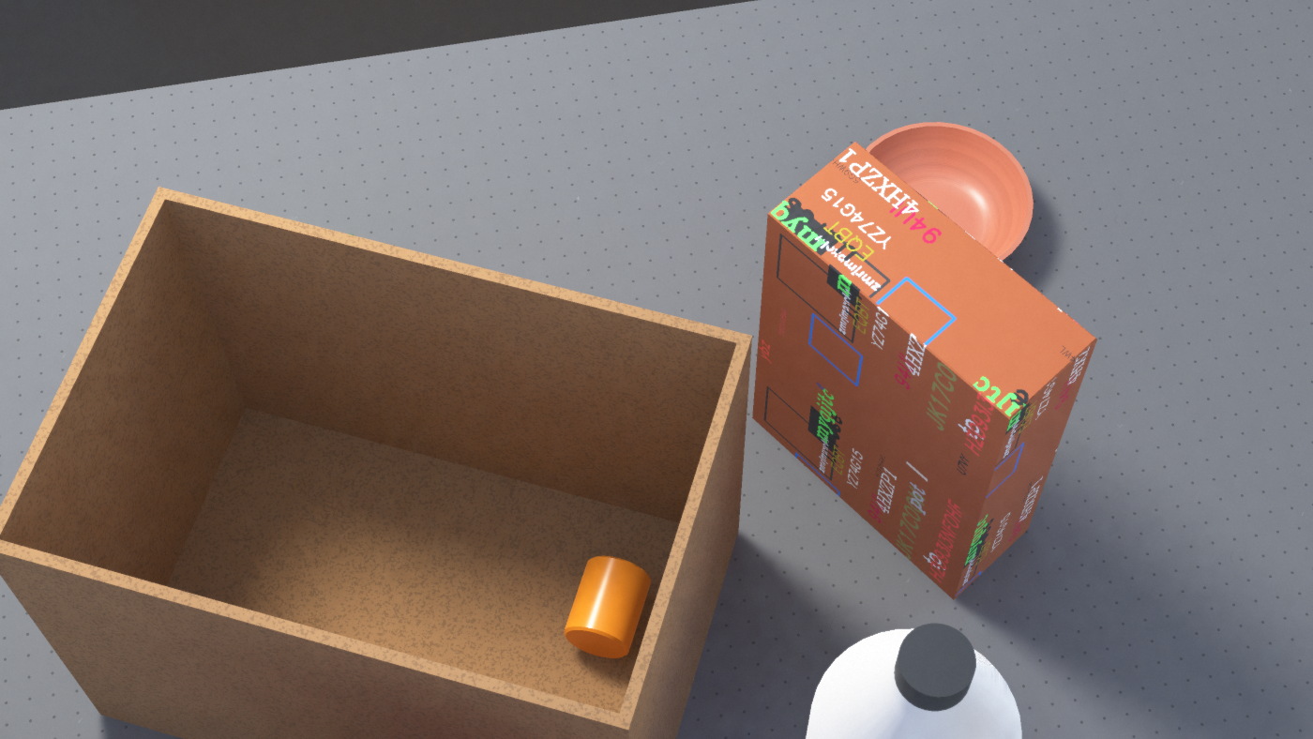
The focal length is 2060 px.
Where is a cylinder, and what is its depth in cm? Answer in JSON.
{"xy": [607, 607], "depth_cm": 109.0}
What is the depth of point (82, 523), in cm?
100.1
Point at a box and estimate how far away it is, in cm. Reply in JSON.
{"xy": [911, 368], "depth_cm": 98.8}
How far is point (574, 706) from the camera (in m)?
0.874
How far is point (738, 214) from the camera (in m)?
1.257
